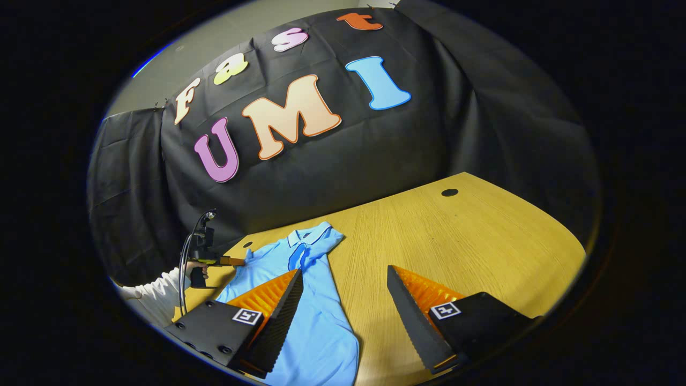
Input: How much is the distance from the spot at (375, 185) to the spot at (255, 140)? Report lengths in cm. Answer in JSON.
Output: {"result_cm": 52.4}
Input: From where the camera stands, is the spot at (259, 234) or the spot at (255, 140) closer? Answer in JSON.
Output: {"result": "spot at (255, 140)"}
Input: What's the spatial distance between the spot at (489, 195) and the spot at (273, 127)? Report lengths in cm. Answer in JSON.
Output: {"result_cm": 77.0}
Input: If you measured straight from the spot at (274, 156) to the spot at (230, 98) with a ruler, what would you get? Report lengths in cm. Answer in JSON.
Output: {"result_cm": 43.4}
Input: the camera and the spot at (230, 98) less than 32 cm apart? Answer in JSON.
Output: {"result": false}
